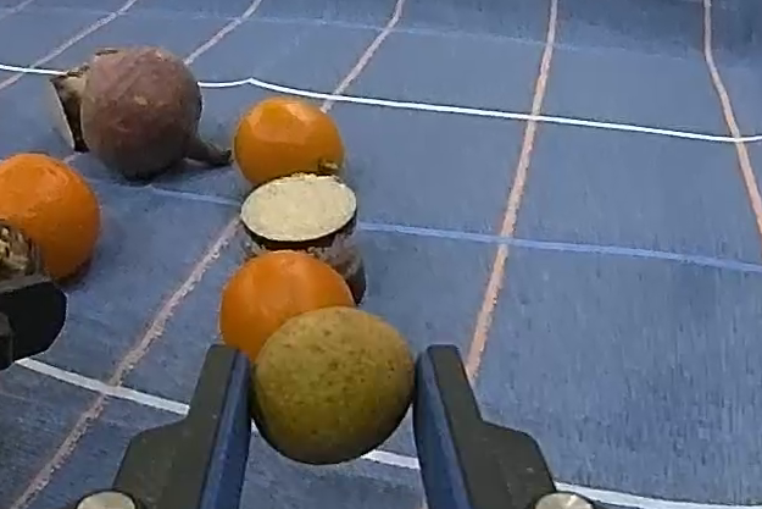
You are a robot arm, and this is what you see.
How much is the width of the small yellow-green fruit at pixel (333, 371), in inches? 1.0
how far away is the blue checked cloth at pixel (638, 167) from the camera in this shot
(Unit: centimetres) 26.7
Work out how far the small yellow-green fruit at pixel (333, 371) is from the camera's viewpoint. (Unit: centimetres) 10.9
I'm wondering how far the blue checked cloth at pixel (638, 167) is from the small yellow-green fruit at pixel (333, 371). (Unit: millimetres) 199
